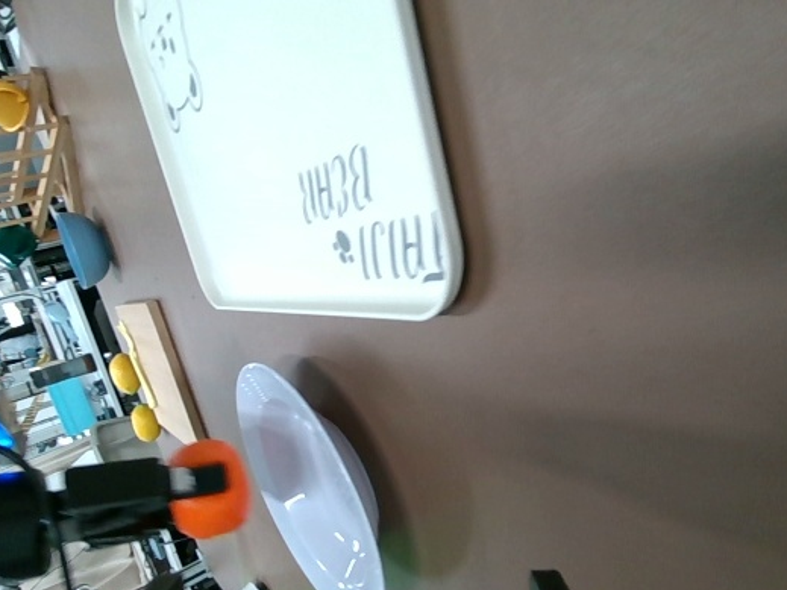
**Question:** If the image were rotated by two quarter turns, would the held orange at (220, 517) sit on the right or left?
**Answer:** Right

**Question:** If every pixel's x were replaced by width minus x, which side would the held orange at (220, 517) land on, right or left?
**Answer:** Right

